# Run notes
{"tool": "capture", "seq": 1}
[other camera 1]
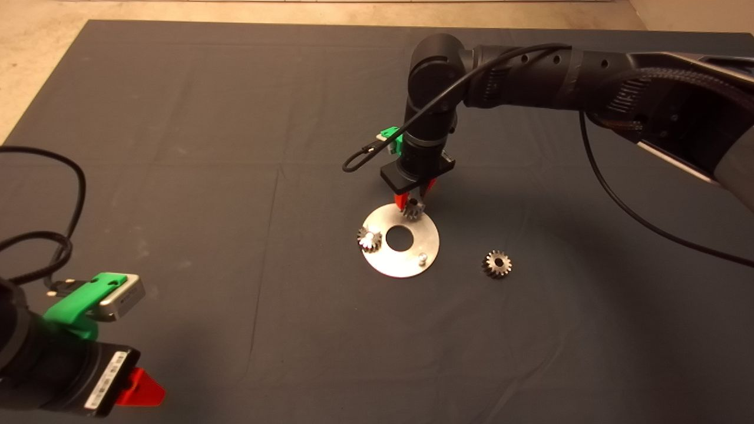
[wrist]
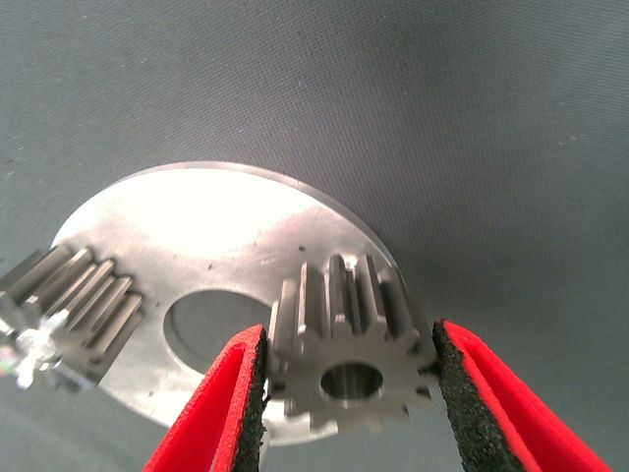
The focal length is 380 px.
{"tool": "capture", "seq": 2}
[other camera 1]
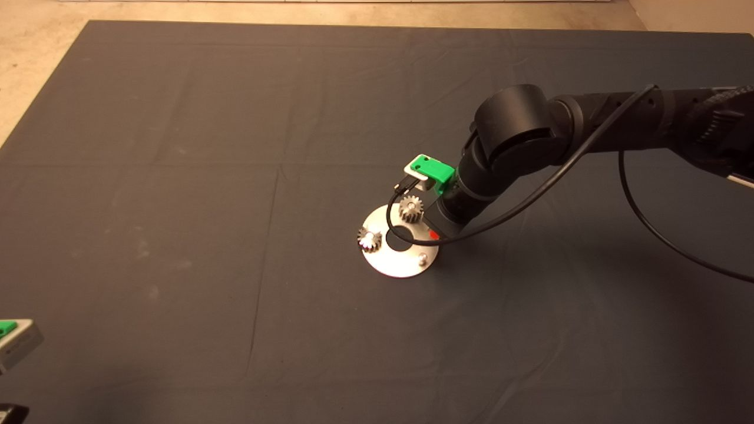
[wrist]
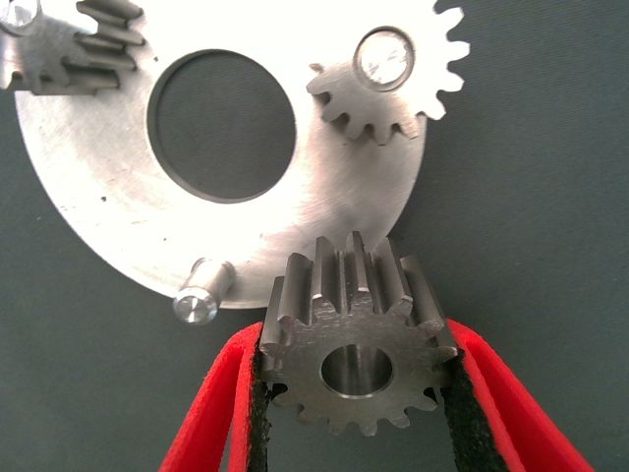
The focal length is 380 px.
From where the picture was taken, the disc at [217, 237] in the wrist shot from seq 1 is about 4.8 inches away.
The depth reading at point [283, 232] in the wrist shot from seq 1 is 4.7 inches.
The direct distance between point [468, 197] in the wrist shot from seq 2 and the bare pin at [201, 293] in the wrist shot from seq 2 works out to 4.0 inches.
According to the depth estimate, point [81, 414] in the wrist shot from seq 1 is 7.4 inches from the camera.
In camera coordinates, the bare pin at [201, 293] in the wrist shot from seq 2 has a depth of 4.8 inches.
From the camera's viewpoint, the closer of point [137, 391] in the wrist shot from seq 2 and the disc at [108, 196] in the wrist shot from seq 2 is the disc at [108, 196] in the wrist shot from seq 2.
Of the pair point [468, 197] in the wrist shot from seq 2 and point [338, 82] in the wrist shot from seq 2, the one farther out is point [468, 197] in the wrist shot from seq 2.
